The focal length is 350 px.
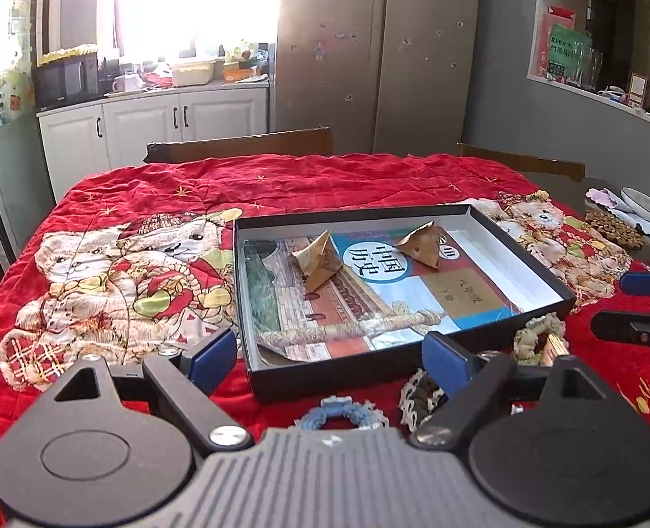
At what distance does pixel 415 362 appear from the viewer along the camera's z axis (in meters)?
0.26

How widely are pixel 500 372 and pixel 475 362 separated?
0.057 feet

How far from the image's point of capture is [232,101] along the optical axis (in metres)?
1.61

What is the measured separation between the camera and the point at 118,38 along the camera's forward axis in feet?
5.30

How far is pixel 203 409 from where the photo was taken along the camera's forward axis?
0.07 metres

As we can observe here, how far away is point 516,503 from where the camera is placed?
0.128 ft

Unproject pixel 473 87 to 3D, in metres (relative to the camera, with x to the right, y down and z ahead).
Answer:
(0.731, -0.866, 1.470)

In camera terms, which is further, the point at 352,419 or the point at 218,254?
the point at 218,254

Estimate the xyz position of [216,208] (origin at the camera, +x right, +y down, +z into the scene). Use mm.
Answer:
(-158, -80, 493)

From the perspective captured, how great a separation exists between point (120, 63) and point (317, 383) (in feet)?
7.20

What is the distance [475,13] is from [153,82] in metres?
1.68

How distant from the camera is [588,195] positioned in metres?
0.69

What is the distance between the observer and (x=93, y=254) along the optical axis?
375 millimetres

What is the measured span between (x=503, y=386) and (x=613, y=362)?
0.32 m

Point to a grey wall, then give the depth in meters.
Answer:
[499,89], 1.308 meters

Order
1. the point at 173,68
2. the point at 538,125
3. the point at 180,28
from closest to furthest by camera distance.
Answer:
the point at 538,125
the point at 173,68
the point at 180,28

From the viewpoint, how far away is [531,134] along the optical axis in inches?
46.80

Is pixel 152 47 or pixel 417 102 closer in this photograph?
pixel 417 102
